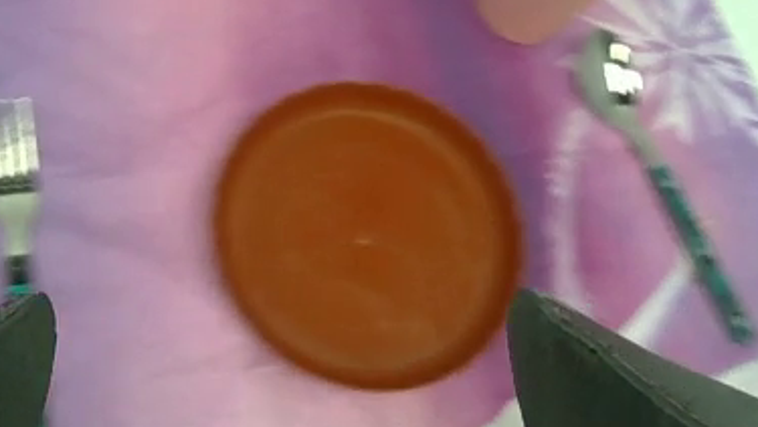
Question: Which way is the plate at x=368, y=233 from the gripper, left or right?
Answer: Right

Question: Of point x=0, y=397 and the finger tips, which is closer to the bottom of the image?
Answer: Point x=0, y=397

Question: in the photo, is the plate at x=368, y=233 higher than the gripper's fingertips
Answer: Yes

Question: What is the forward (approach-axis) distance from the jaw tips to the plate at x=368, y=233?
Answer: 19.5 centimetres

